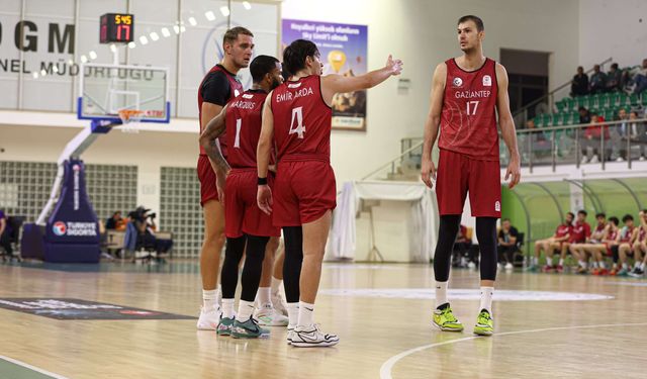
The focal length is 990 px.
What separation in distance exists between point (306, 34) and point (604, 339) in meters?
26.0

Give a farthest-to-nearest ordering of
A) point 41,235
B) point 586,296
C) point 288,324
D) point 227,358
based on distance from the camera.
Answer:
1. point 41,235
2. point 586,296
3. point 288,324
4. point 227,358

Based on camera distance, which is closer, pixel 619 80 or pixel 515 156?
pixel 515 156

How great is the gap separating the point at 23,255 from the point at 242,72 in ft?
28.8

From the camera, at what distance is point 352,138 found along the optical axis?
32.7 metres

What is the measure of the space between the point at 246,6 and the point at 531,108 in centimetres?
1017

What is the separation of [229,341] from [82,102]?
1705cm

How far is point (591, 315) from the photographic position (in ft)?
29.6

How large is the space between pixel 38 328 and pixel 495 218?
10.7 ft

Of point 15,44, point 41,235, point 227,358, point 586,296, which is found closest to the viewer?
point 227,358

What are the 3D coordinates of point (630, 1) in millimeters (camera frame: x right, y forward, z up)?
(10218, 32938, 6262)

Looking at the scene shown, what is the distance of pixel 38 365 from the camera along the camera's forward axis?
4895mm

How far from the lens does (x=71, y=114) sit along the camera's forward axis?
94.1 ft

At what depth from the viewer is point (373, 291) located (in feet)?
41.9

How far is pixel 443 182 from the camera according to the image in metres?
7.17

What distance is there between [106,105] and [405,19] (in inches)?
559

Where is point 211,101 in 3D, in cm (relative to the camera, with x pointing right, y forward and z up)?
(-79, 700, 62)

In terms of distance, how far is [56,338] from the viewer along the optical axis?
6.13 metres

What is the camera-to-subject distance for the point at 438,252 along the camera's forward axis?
7.32m

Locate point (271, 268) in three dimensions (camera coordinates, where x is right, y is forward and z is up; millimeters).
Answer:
(-381, 7238, -577)

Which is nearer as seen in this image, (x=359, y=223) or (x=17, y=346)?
(x=17, y=346)

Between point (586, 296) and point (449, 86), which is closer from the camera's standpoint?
point (449, 86)

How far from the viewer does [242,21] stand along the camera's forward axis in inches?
1209
